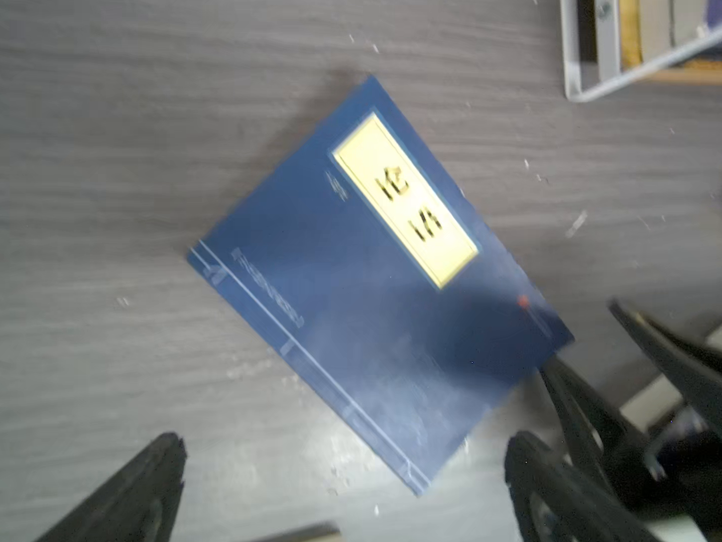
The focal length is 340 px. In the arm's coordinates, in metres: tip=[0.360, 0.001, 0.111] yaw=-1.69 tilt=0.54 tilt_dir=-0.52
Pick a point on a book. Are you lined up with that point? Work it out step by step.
Book: at (370, 286)
Where the gripper would land: (301, 368)
Offset right in the image ≈ 0.037 m
Offset up in the image ≈ 0.042 m
Image right, in the arm's axes = (cos(yaw), sin(yaw)) = (cos(-1.69), sin(-1.69)) = (-0.119, -0.993)
Image up, in the arm's axes = (-sin(yaw), cos(yaw)) = (0.993, -0.119)
Move = offset right × image right + offset up × image up = 0.037 × (-0.119, -0.993) + 0.042 × (0.993, -0.119) = (0.037, -0.042) m
New position = tip + move = (0.360, 0.001) + (0.037, -0.042) = (0.397, -0.041) m
Length of the move = √(0.037² + (-0.042)²) = 0.056 m
Lined up (within 0.02 m)? 0.056 ≥ 0.02, so no
